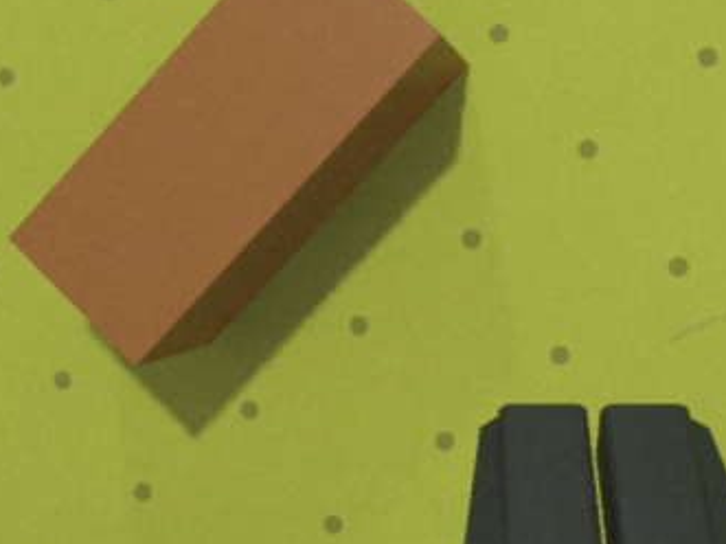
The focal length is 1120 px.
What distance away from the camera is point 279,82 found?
0.122 m

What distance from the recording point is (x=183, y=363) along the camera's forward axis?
0.492 ft

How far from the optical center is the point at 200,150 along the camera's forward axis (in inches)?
4.89

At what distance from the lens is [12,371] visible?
0.510 ft

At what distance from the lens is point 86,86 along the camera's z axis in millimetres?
152

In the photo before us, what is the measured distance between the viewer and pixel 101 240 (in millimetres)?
127

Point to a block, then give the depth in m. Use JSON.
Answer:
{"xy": [237, 145], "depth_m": 0.123}
